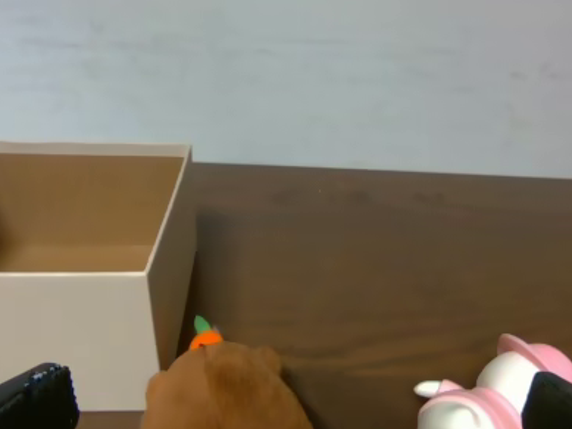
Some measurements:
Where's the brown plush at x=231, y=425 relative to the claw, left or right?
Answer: Left, that's it.
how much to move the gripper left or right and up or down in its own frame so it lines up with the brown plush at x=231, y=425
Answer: Shift 2.5 cm to the left and 8.2 cm down.
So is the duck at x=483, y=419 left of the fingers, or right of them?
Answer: Looks like right.
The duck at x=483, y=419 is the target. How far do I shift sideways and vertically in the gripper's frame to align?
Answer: In the gripper's own frame, pointing the fingers straight at the duck at x=483, y=419 calls for a shift of 9.5 cm to the right and 11.4 cm down.
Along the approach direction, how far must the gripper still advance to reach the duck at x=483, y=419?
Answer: 10.6 cm or so.
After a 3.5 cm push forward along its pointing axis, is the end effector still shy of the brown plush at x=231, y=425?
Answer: Yes.
